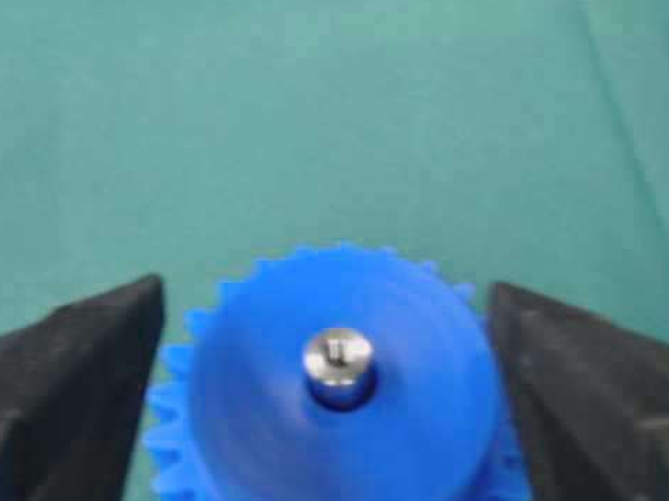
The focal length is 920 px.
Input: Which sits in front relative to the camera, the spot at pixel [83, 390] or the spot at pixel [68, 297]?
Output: The spot at pixel [83, 390].
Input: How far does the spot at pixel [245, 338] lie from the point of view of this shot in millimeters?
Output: Approximately 176 mm.
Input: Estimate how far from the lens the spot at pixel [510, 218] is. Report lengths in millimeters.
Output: Approximately 241 mm.
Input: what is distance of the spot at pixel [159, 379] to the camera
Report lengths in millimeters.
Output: Approximately 217 mm.
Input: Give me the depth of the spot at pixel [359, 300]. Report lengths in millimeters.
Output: Approximately 180 mm.
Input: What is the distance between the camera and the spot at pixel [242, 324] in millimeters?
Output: Approximately 178 mm.
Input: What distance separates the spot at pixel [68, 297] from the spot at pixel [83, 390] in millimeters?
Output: Approximately 120 mm.
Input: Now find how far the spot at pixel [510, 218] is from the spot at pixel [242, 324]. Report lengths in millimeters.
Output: Approximately 93 mm.
